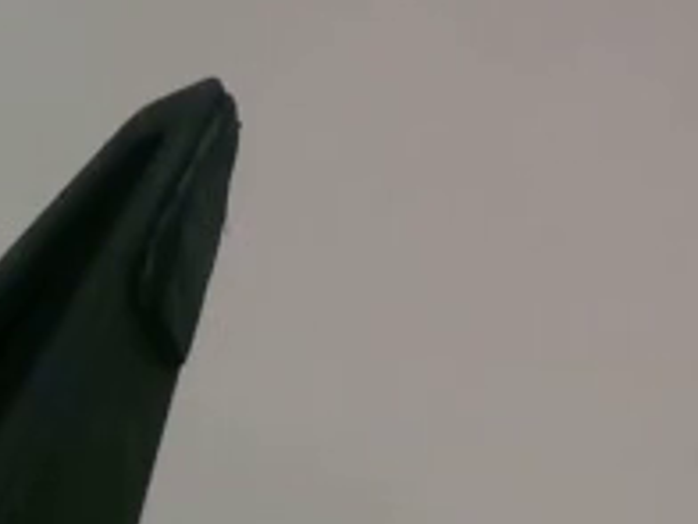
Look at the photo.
Q: Tell me which of the surface at column 162, row 151 and the surface at column 482, row 429 is more distant from the lens.
A: the surface at column 482, row 429
Q: Could you estimate how far the surface at column 546, row 130 is from the camera? No need to be exact. Don't use digits.
A: forty-six centimetres
Q: What's the range from the camera to the surface at column 610, row 244? No need to be exact. Don't use digits.
A: forty-one centimetres
Q: In this picture, how far from the camera is the surface at column 347, row 326? No need to be exact. Don't use digits.
A: forty centimetres
Q: Verify: the surface at column 73, row 447 has smaller depth from the camera than the surface at column 585, row 94.
A: yes
